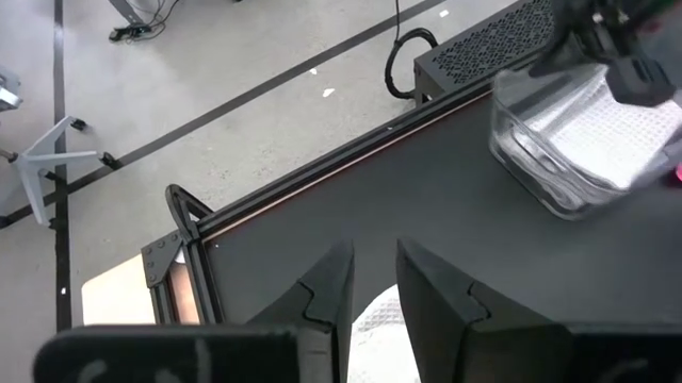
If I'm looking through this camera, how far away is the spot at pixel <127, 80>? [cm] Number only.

203.0

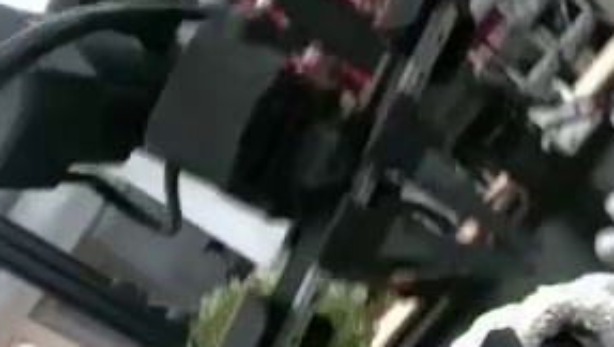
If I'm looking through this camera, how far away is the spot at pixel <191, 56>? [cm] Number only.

26.4

